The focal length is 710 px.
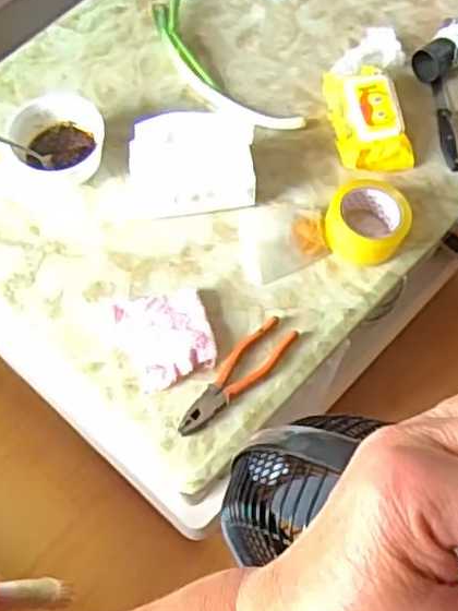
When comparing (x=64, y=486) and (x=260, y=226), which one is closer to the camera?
(x=260, y=226)

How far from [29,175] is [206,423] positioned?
0.43m

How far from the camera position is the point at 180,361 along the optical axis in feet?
2.84

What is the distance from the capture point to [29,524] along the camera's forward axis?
1254mm

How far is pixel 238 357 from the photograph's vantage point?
0.88 metres

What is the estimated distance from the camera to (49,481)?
1.26m

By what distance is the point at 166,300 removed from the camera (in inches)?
35.59

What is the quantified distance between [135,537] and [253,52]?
0.85 meters

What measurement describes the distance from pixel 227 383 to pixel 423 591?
0.67m

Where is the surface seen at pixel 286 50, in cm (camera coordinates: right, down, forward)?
(8.8, -39.1, 112.8)

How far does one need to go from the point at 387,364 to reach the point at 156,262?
611 millimetres

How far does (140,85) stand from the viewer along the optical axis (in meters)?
1.10

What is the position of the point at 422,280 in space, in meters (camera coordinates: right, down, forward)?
(0.362, -0.045, 1.337)

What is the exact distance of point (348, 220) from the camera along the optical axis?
97.2 centimetres

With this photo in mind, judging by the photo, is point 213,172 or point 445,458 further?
point 213,172

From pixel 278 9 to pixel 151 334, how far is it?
0.61m

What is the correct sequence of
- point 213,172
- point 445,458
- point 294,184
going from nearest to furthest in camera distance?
point 445,458
point 213,172
point 294,184

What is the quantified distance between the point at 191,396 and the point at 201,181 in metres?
0.28

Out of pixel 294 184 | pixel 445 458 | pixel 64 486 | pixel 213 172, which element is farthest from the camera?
pixel 64 486

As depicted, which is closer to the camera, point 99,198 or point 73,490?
point 99,198

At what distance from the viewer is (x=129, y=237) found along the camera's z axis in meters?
0.96

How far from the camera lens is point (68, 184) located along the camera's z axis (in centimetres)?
99.0

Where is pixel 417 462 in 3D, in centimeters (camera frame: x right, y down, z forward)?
(5.3, 4.4, 19.9)
